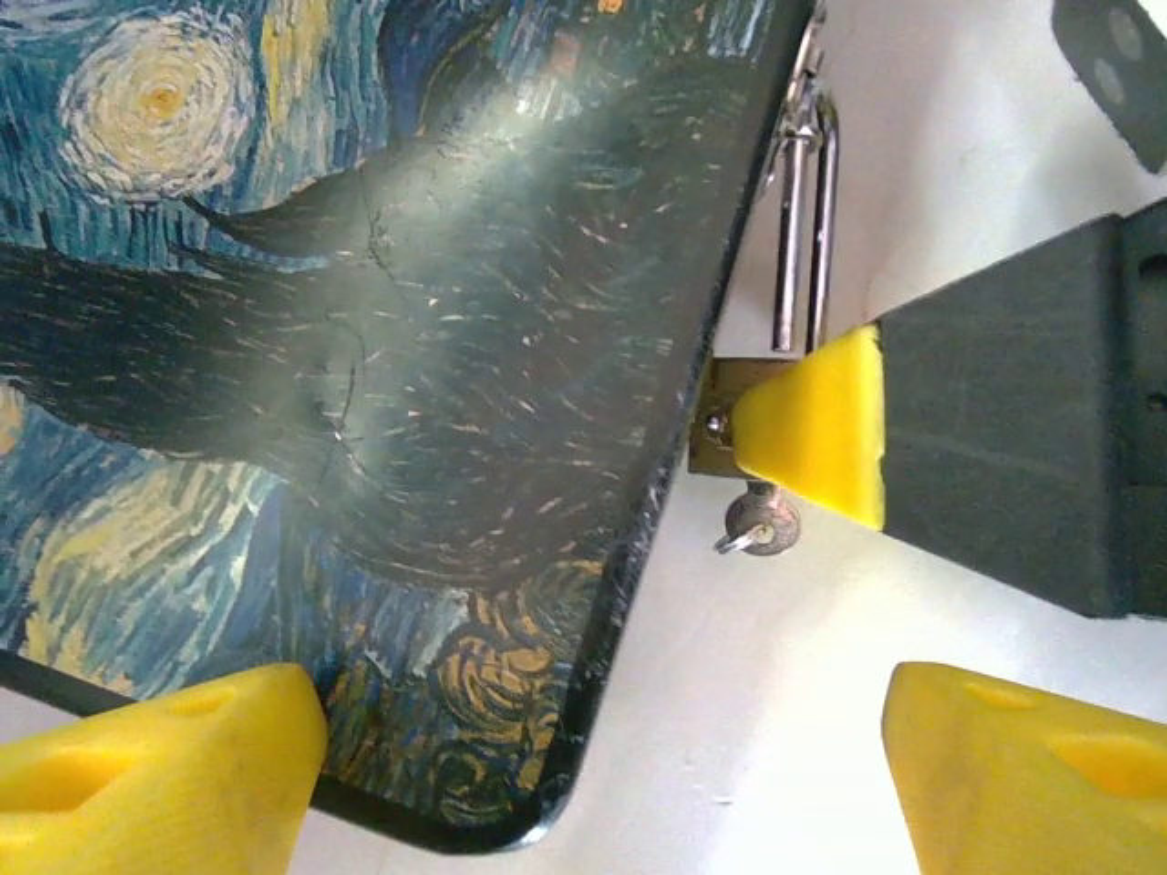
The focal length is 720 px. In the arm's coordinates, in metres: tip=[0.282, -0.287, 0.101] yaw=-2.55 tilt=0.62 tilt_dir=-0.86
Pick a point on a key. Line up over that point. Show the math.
Key: at (757, 527)
Where the gripper would land: (596, 703)
Gap right in the picture: about 0.033 m
Gap up in the picture: about 0.025 m
Picture right, in the arm's axes = (cos(yaw), sin(yaw)) = (cos(-2.55), sin(-2.55)) = (-0.830, -0.558)
Picture up, in the arm's axes = (-sin(yaw), cos(yaw)) = (0.558, -0.830)
Move = gap right * picture right + gap up * picture up = 0.033 * (-0.830, -0.558) + 0.025 * (0.558, -0.830) = (-0.013, -0.039) m
Goal = tip + move = (0.282, -0.287) + (-0.013, -0.039) = (0.269, -0.326) m
Distance to move = sqrt((-0.013)^2 + (-0.039)^2) = 0.041 m
Lined up to begin with (within 0.02 m)? 0.041 >= 0.02, so no
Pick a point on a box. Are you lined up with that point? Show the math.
Box: at (365, 365)
Where the gripper would land: (596, 703)
Gap right in the picture: about -0.031 m
Gap up in the picture: about 0.045 m
Picture right, in the arm's axes = (cos(yaw), sin(yaw)) = (cos(-2.55), sin(-2.55)) = (-0.830, -0.558)
Picture up, in the arm's axes = (-sin(yaw), cos(yaw)) = (0.558, -0.830)
Move = gap right * picture right + gap up * picture up = -0.031 * (-0.830, -0.558) + 0.045 * (0.558, -0.830) = (0.051, -0.020) m
Goal = tip + move = (0.282, -0.287) + (0.051, -0.020) = (0.333, -0.307) m
Distance to move = sqrt(0.051^2 + (-0.020)^2) = 0.055 m
Lined up (within 0.02 m)? 0.055 >= 0.02, so no
